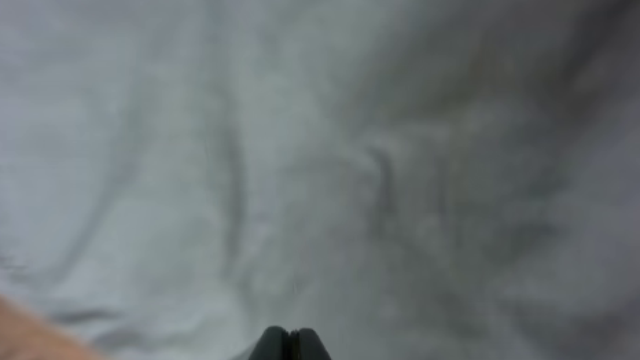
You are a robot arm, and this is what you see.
Depth to the spot at pixel (227, 74), please. Report lengths in millimetres. Just the number.
Answer: 160
Depth to the spot at pixel (232, 143), please. Report lengths in millimetres. Just the number.
Answer: 170
Depth to the spot at pixel (463, 59), please. Report lengths in millimetres. Just the number.
Answer: 130
